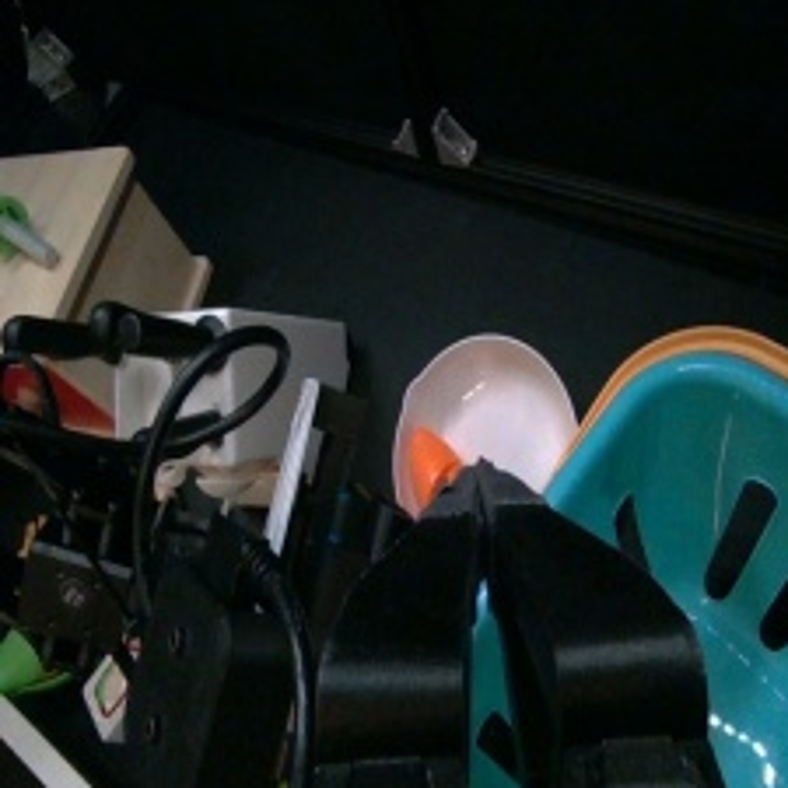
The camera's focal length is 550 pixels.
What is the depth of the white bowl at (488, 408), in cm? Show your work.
Actual size ≈ 11.0 cm
Edges: (396, 433), (568, 402)
Size in the image = √((568 − 396)² + (433 − 402)²) = 175 px
Depth = focal length × actual size / size in the image = 550 × 11.0 / 175 = 34.6 cm
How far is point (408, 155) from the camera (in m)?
0.478
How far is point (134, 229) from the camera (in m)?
0.445
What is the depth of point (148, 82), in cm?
63.4
